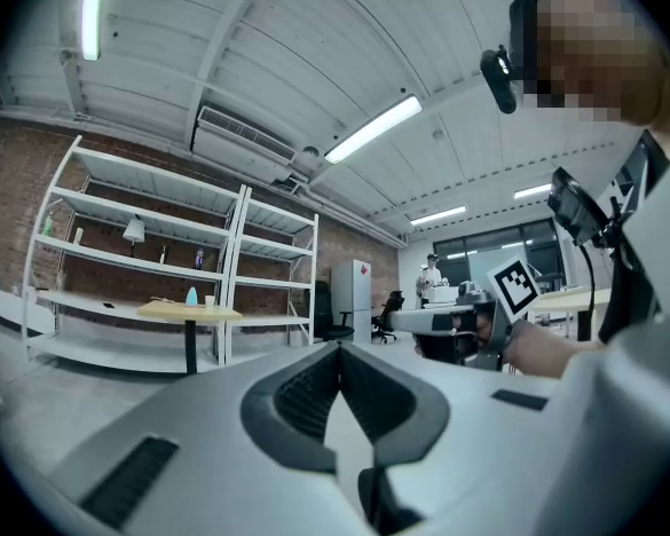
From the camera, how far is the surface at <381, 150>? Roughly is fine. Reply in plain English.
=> The surface at <381, 150> appears at a camera distance of 7 feet.
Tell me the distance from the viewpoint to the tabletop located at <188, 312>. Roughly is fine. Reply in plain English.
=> The distance from the camera to the tabletop located at <188, 312> comes out to 3 feet.
